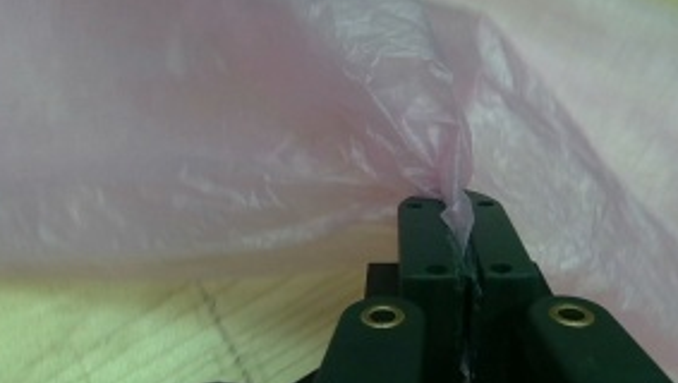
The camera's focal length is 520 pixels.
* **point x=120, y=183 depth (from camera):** 173 millimetres
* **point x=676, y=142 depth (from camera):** 184 millimetres
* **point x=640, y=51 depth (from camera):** 214 millimetres
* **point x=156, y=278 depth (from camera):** 154 millimetres
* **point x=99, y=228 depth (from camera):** 164 millimetres
